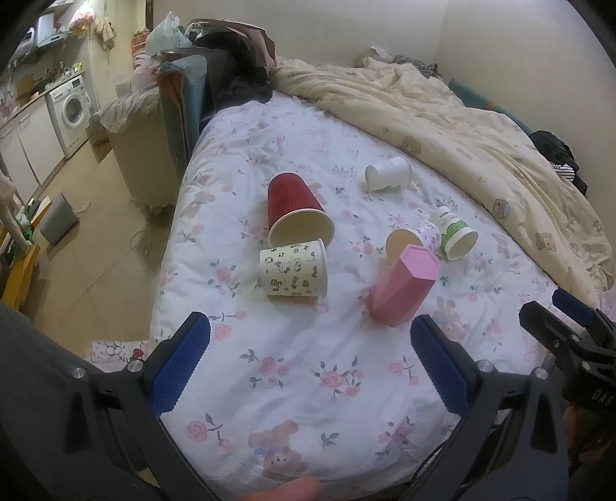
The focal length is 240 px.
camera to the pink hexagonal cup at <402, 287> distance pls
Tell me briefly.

Roughly 0.237 m.

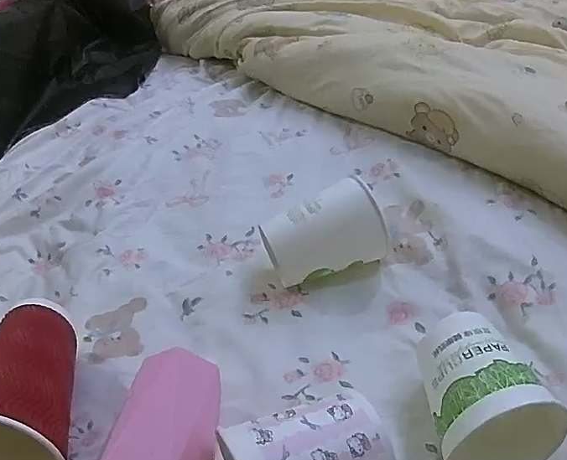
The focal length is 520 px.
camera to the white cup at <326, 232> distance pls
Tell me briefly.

Roughly 0.361 m.

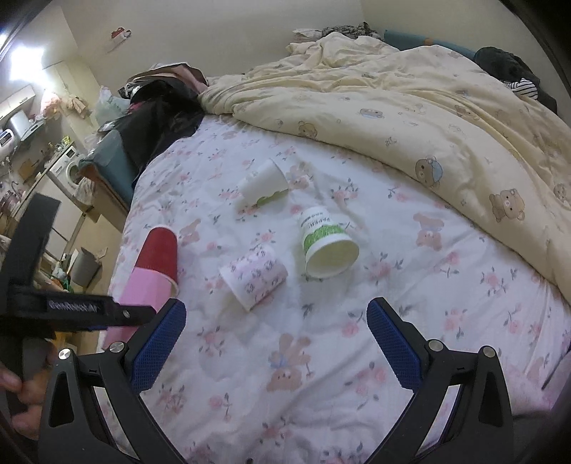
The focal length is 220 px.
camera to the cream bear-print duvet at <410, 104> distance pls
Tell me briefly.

Roughly 0.379 m.

